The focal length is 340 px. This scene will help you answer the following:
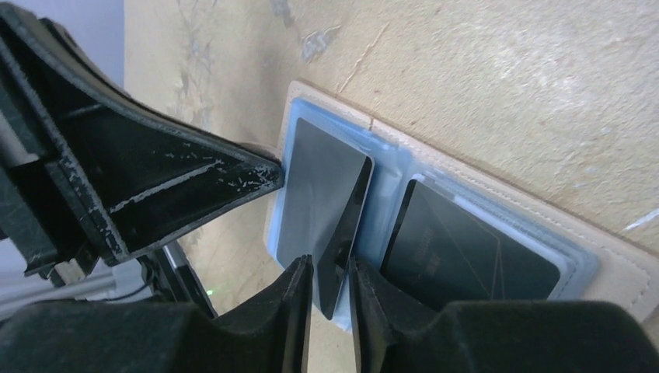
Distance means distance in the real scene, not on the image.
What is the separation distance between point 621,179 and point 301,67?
0.453ft

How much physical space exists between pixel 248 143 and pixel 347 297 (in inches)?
4.60

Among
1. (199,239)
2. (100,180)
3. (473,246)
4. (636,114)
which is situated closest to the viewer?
(636,114)

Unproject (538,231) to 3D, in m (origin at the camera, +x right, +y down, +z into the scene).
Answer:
(0.060, 0.012, 0.099)

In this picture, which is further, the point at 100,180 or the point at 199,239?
the point at 199,239

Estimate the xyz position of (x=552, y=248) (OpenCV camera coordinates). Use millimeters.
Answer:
(62, 17, 96)

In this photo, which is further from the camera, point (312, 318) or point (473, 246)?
point (312, 318)

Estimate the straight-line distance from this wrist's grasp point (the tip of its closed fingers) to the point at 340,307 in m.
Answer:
0.032

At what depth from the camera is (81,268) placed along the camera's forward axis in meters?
0.126

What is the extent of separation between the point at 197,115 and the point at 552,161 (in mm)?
253

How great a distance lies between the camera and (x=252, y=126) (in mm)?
213

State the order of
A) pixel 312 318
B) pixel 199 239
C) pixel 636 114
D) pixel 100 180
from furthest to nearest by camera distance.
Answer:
pixel 199 239 > pixel 312 318 > pixel 100 180 > pixel 636 114

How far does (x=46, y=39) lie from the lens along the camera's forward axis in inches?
4.78

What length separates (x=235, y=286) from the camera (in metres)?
0.267

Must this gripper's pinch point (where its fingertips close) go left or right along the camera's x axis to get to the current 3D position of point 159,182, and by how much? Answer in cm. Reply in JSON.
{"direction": "left", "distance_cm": 7.6}

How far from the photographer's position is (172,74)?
0.984 ft

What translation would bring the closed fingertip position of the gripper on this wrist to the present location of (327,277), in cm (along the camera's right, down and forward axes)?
(-0.2, 0.8, 2.3)

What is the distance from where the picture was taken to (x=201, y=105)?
263mm

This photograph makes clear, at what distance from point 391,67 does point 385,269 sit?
0.082 m

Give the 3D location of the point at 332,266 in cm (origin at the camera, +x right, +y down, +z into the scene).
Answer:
(-0.1, 3.7, 16.4)

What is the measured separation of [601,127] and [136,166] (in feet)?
0.549

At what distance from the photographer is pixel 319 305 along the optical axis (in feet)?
0.586

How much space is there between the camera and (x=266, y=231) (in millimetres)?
213

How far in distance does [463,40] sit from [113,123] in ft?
0.454

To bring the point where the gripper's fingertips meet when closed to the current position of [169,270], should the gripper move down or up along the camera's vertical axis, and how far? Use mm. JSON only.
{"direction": "down", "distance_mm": 51}

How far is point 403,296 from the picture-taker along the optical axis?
0.095 m
